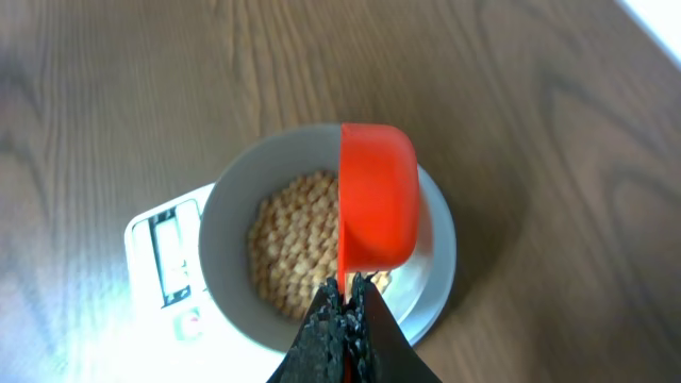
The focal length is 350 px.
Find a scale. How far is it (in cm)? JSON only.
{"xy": [189, 346], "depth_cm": 22.2}
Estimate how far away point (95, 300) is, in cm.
25.5
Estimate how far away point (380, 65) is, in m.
0.30
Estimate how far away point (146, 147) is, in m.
0.29
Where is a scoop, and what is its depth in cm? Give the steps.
Location: (377, 166)
Opposite edges: (339, 207), (417, 208)
Apparent size = √((417 − 339)² + (208 − 207)²) = 78 px
Real size ≈ 2.8 cm
Depth = focal length × real size / apparent size = 350 × 2.8 / 78 = 12.6 cm
